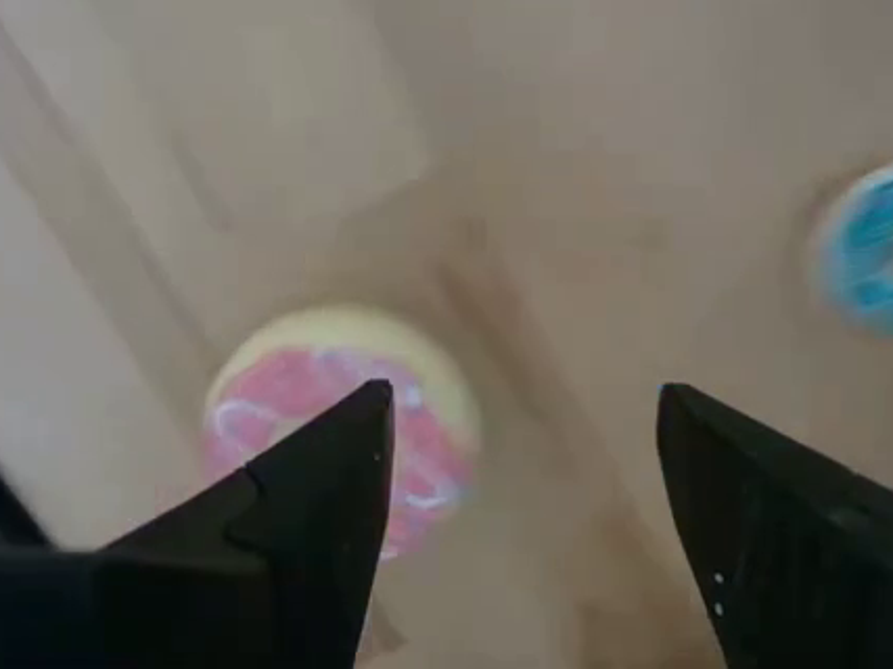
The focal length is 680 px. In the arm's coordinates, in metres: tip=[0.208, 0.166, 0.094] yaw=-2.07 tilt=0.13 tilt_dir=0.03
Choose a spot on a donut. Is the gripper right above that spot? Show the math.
Donut: pixel (306, 381)
Where the gripper would land: (528, 264)
Offset right in the image ≈ -0.067 m
Offset up in the image ≈ -0.032 m
Image right, in the arm's axes = (cos(yaw), sin(yaw)) = (cos(-2.07), sin(-2.07)) = (-0.479, -0.878)
Image up, in the arm's axes = (-sin(yaw), cos(yaw)) = (0.878, -0.479)
Move = offset right * image right + offset up * image up = -0.067 * (-0.479, -0.878) + (-0.032) * (0.878, -0.479) = (0.004, 0.074) m
New position = tip + move = (0.208, 0.166) + (0.004, 0.074) = (0.212, 0.240) m
Distance to move = sqrt(0.004^2 + 0.074^2) = 0.074 m
Lined up (within 0.02 m)? 0.074 >= 0.02, so no
